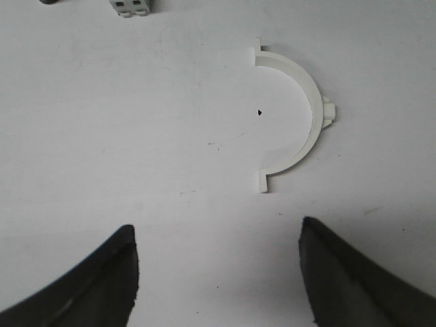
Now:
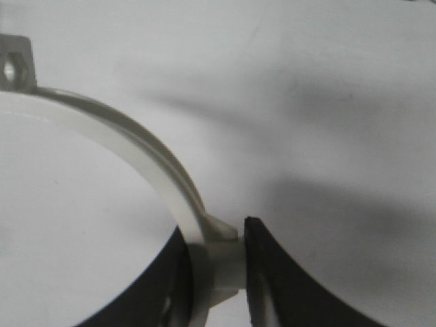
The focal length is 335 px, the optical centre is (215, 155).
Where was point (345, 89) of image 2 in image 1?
[104, 58]
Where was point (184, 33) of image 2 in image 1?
[19, 48]
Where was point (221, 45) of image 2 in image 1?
[38, 50]
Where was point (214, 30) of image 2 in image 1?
[34, 44]
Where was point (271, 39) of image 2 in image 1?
[63, 42]
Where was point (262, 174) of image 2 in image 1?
[68, 110]
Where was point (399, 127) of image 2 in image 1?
[135, 70]
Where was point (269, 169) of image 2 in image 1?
[71, 106]
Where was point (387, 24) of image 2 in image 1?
[118, 25]
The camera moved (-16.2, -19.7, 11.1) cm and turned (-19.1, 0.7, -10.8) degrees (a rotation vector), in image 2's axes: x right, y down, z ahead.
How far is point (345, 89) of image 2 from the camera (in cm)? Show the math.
In image 1: (104, 58)
Lens distortion: small
Corrected for the turn = (104, 58) rotated by (19.1, -0.7, 10.8) degrees = (114, -107)
Parallax in x = 114 - 345 = -231 px
Pixels from centre = 114 - 215 = -101 px
Depth = (focal length * move right - pixels from centre * move ahead) / parallax = (335 * (-16.2) - (-101) * 11.1) / (-231) = (-5427 - (-1121.1)) / (-231) = -4305.9 / (-231) = 18.6 cm
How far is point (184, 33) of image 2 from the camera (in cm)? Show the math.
In image 1: (19, 48)
Lens distortion: small
Corrected for the turn = (19, 48) rotated by (19.1, -0.7, 10.8) degrees = (11, -144)
Parallax in y = -144 - 33 = -177 px
Pixels from centre = -144 - 155 = -299 px
Depth = (focal length * move down - pixels from centre * move ahead) / parallax = (335 * (-19.7) - (-299) * 11.1) / (-177) = (-6599.5 - (-3318.9)) / (-177) = -3280.6 / (-177) = 18.5 cm
